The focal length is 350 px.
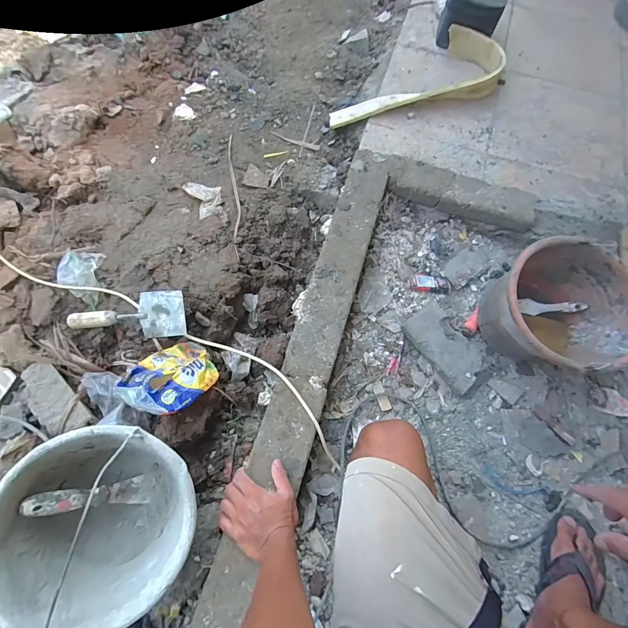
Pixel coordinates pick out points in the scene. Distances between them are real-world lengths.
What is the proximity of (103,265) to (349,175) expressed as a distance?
0.63 meters

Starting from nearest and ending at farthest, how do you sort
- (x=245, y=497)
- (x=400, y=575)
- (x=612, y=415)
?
(x=400, y=575) < (x=245, y=497) < (x=612, y=415)

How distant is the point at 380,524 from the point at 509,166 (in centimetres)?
99.6

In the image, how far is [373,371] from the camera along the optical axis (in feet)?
2.63

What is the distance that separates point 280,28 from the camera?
1.25 m

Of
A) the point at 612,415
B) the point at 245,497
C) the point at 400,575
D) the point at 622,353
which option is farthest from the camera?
the point at 612,415

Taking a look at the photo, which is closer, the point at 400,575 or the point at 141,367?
the point at 400,575

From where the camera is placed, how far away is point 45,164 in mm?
952

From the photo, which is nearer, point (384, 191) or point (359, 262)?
point (359, 262)

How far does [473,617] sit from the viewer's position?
395 mm

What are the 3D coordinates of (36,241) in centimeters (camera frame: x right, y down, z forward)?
(-68.0, -17.8, 85.5)

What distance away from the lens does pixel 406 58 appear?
3.844 feet

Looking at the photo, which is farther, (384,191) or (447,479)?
(384,191)

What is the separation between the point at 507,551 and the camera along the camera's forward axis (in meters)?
0.66

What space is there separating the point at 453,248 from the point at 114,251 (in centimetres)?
85.7

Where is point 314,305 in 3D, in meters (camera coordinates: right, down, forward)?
(0.002, -0.018, 0.736)

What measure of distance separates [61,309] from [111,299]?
0.13 m

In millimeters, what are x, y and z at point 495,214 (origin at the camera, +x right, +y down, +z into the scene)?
(450, -247, 867)

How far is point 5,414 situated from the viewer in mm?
678

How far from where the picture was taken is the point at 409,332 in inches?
32.03

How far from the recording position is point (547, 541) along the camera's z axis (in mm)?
670

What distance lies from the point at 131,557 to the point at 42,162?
1.00 m

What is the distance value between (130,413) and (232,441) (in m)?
0.21
